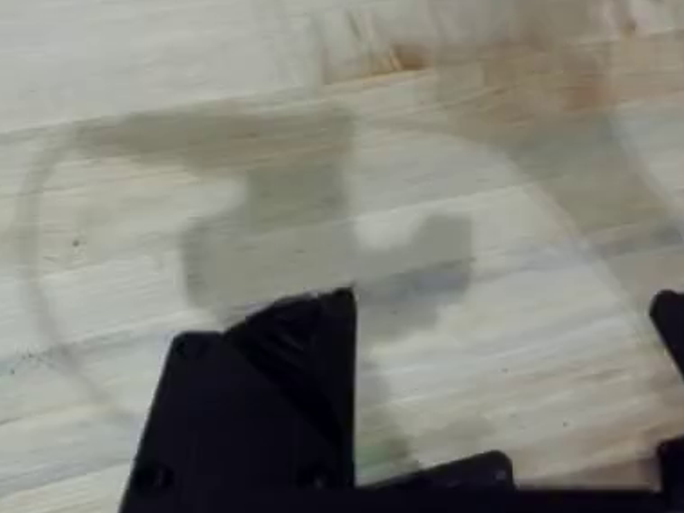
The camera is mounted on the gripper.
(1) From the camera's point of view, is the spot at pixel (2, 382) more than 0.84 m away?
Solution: no
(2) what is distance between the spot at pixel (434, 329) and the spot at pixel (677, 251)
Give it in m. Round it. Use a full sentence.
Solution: The Euclidean distance from the spot at pixel (434, 329) to the spot at pixel (677, 251) measures 0.20 m.
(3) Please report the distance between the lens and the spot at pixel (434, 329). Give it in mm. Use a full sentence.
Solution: Along the camera's viewing axis, the spot at pixel (434, 329) is 479 mm out.
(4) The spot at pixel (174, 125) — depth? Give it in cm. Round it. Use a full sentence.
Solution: Seen from the camera, the spot at pixel (174, 125) lies at a depth of 43 cm.
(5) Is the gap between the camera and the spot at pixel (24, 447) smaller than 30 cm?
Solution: no
